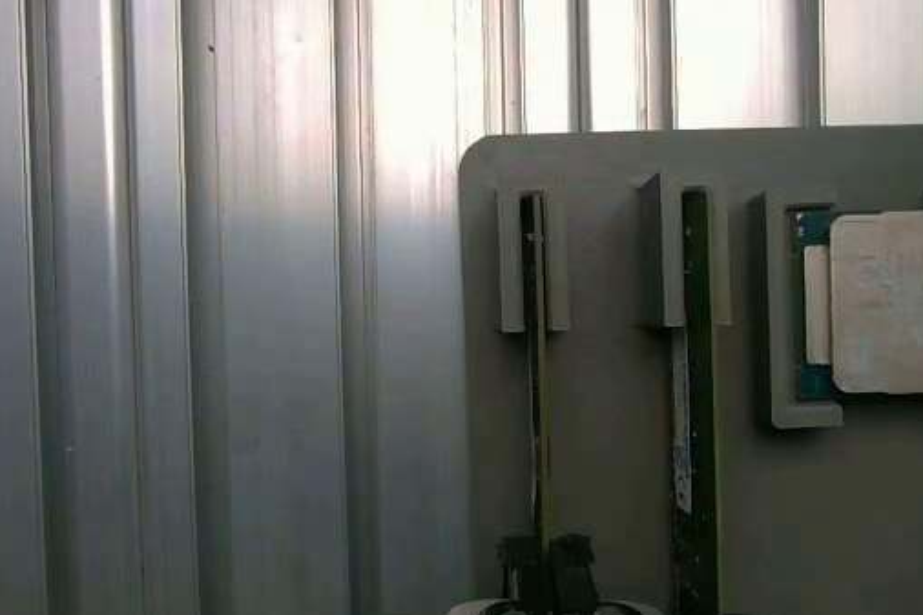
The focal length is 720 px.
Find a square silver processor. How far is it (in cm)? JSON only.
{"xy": [912, 300], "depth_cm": 16.9}
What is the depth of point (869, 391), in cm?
17.0
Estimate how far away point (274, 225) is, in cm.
18.8
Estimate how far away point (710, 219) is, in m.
0.156
